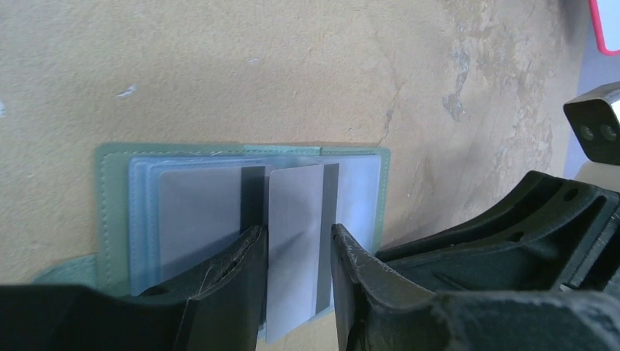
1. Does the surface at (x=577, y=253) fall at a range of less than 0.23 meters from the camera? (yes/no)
Yes
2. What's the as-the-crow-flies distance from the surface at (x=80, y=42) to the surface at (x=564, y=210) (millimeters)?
~215 millimeters
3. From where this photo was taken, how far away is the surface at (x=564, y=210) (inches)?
~6.0 inches
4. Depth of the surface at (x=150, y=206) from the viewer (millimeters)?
~122 millimeters
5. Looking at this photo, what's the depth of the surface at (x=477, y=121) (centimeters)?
~28.7 centimeters
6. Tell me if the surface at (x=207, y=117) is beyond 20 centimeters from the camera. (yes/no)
No
